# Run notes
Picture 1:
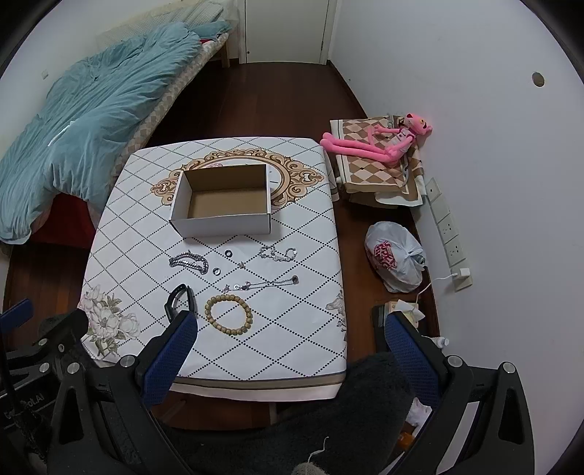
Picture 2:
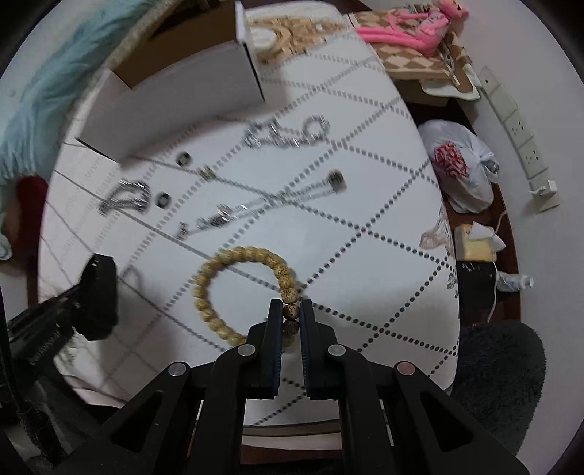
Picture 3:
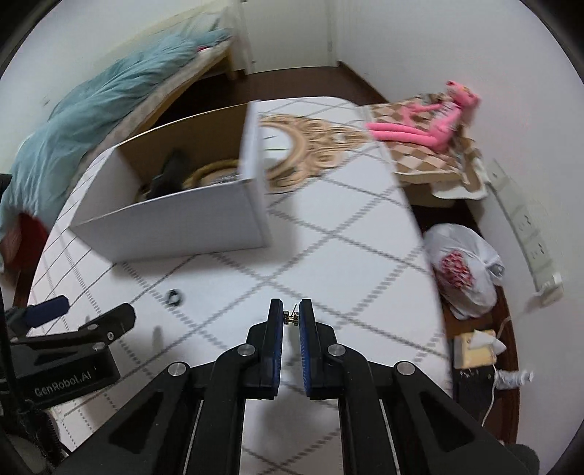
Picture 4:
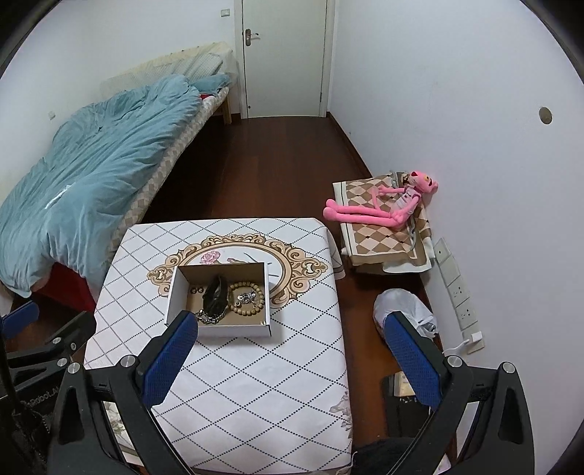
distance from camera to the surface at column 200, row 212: 122.5 centimeters.
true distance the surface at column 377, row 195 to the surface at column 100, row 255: 106.7 centimeters.
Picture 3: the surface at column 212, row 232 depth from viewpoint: 15.5 centimeters.
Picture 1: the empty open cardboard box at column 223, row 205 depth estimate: 45.2 centimeters.
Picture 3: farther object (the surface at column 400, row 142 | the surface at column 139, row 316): The surface at column 400, row 142.
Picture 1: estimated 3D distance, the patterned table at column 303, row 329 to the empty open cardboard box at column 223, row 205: 29.3 centimeters.
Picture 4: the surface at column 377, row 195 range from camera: 95.2 centimeters.
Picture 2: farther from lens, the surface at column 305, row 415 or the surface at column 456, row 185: The surface at column 456, row 185.
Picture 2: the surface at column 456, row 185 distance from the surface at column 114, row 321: 69.1 centimeters.
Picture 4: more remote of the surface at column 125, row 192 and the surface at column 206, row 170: The surface at column 206, row 170.
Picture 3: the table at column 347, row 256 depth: 16.7 centimeters.
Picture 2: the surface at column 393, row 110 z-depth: 15.4 centimeters.
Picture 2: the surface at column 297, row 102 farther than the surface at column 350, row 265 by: 2.4 centimeters.
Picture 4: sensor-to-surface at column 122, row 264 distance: 47.1 centimeters.
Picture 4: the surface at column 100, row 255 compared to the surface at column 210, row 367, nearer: The surface at column 210, row 367.
